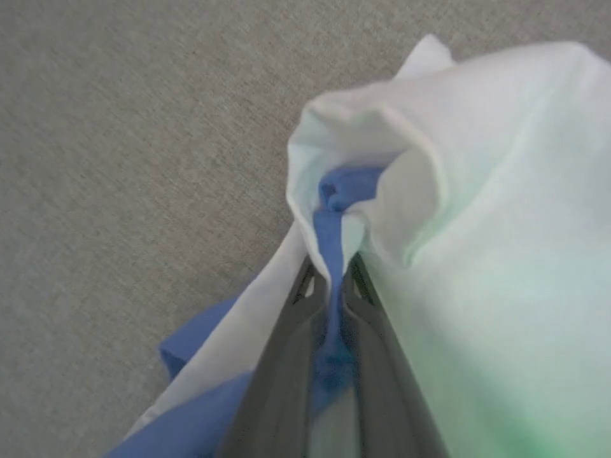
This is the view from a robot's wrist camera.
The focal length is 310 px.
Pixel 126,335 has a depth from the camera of 11.9 centimetres.
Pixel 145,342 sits 11.9 centimetres from the camera.
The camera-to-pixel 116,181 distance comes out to 11.8 centimetres.
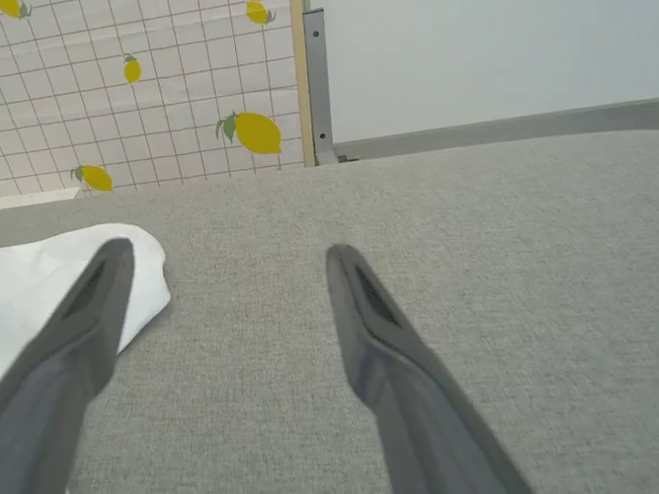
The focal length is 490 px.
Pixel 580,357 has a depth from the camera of 23.9 centimetres.
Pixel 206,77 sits 81.1 centimetres from the camera.
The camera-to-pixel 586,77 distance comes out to 109.3 centimetres.
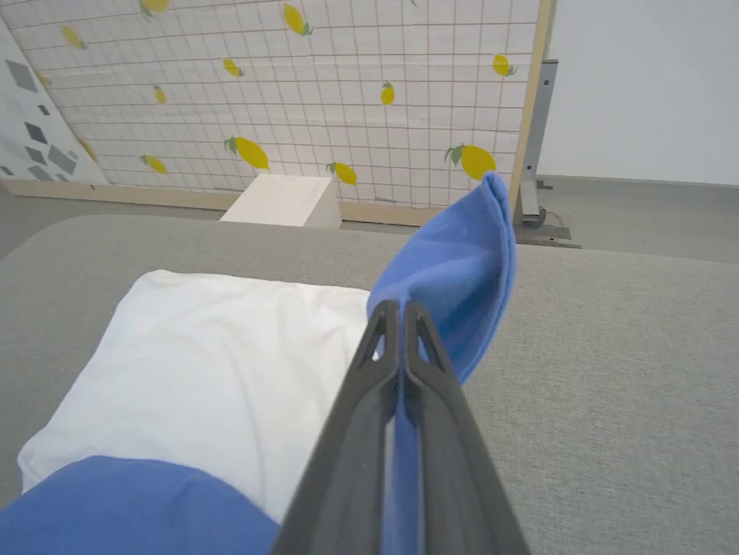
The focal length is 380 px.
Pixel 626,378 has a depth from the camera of 30.4 centimetres.
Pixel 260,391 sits 32.3 centimetres from the camera.
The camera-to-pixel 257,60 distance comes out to 82.8 centimetres.
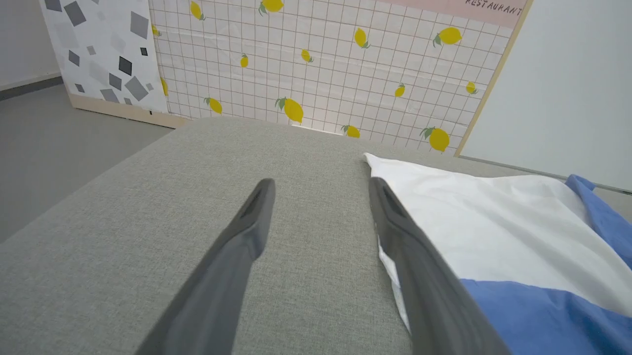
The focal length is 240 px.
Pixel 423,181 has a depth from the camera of 35.1 centimetres.
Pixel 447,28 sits 75.4 centimetres from the camera.
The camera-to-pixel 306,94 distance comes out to 94.1 centimetres.
